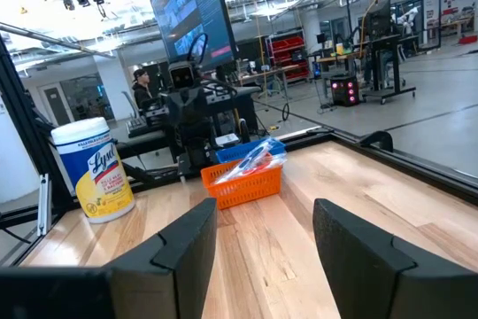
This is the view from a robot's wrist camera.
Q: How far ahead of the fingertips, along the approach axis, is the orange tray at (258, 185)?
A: 382 mm
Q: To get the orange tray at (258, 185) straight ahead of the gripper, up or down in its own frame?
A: down
